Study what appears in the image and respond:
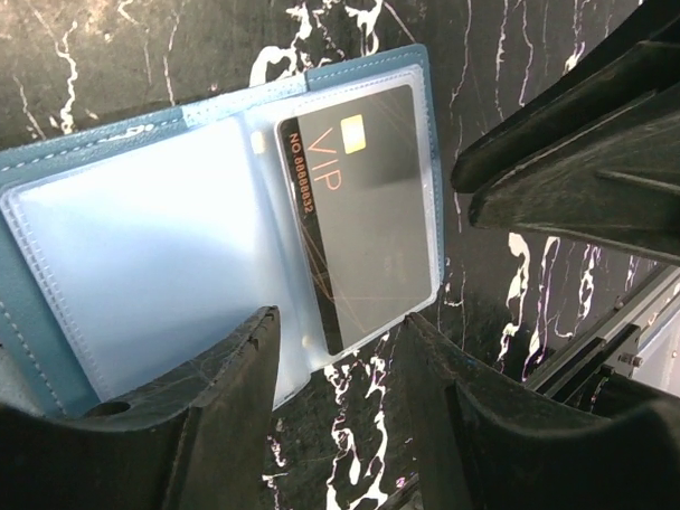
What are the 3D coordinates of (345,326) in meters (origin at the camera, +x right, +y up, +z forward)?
(0.002, -0.026, 0.176)

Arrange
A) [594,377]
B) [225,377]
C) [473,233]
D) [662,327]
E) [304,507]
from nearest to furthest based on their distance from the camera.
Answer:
1. [225,377]
2. [304,507]
3. [473,233]
4. [594,377]
5. [662,327]

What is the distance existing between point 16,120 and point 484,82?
0.597 ft

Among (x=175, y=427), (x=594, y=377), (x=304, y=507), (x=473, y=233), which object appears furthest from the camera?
(x=594, y=377)

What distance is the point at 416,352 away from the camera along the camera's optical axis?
0.115 m

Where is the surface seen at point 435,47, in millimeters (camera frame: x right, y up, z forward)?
(38, 81, 190)

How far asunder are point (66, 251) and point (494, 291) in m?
0.218

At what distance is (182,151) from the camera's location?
124 mm

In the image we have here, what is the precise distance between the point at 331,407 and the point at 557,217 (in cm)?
11.5

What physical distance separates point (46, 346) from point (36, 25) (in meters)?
0.072

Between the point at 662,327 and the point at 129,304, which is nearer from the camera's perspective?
the point at 129,304

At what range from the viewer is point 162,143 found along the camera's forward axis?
0.120 m

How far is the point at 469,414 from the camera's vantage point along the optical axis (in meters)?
0.073

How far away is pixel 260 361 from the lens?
113mm

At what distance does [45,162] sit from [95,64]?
0.027m

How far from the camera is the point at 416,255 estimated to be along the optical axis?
191 millimetres

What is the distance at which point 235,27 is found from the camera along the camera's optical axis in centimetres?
13.5

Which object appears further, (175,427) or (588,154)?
(588,154)

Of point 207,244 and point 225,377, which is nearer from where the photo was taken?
point 225,377

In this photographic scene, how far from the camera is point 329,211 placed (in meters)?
0.159

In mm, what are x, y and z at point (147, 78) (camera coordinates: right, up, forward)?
(-49, 44, 123)

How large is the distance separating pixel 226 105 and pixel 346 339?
0.299ft

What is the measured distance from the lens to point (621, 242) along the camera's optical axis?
15.0cm
